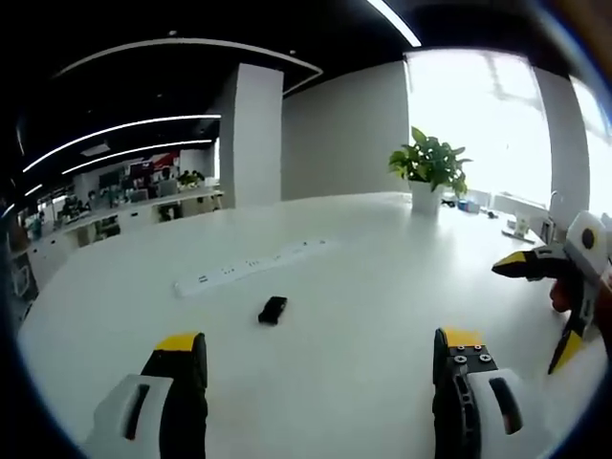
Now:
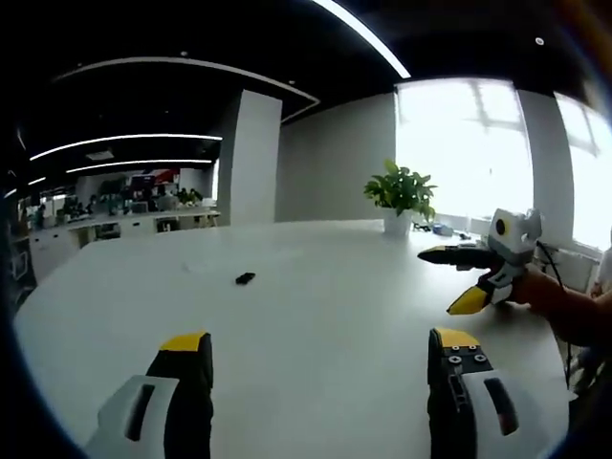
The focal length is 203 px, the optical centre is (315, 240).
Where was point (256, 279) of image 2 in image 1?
[287, 306]
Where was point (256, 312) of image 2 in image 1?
[309, 394]
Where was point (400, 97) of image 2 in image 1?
[410, 65]
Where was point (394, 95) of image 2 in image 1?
[403, 63]
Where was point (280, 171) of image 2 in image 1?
[285, 145]
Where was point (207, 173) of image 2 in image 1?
[208, 153]
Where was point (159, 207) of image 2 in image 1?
[159, 192]
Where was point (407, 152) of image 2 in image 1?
[421, 123]
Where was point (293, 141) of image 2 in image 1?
[296, 113]
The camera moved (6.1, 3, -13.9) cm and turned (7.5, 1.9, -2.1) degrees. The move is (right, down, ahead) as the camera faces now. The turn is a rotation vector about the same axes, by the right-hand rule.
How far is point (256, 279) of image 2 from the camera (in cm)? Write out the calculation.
In image 1: (287, 306)
Lens distortion: small
Without the rotation = (287, 306) rotated by (-7.5, -1.9, 2.1) degrees = (275, 336)
Shift in y = 336 - 279 = 57 px
Pixels from centre = 336 - 240 = 96 px
Depth = (focal length × move down - pixels from centre × move ahead) / shift = (203 × 3 - 96 × (-13.9)) / 57 = (609 - (-1334.4)) / 57 = 1943.4 / 57 = 34.1 cm
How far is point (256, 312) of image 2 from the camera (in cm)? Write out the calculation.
In image 1: (309, 394)
Lens distortion: too large to triangulate
Depth by eye ≈ 23.4 cm
